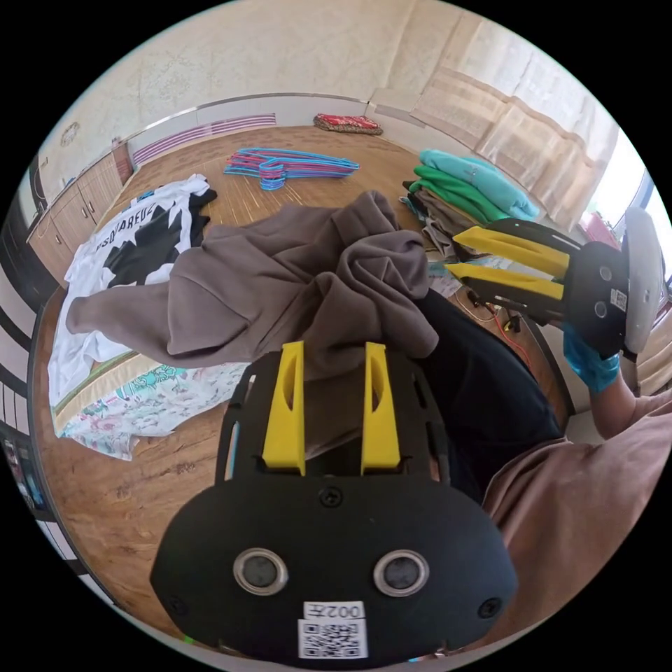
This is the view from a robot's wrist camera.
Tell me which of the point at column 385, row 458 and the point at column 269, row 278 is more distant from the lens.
The point at column 269, row 278
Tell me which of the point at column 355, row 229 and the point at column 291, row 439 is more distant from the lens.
The point at column 355, row 229
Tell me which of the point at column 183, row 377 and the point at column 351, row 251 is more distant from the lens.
The point at column 183, row 377
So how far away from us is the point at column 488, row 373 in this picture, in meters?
0.24 m
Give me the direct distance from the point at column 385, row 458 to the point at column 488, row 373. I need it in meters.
0.27 m
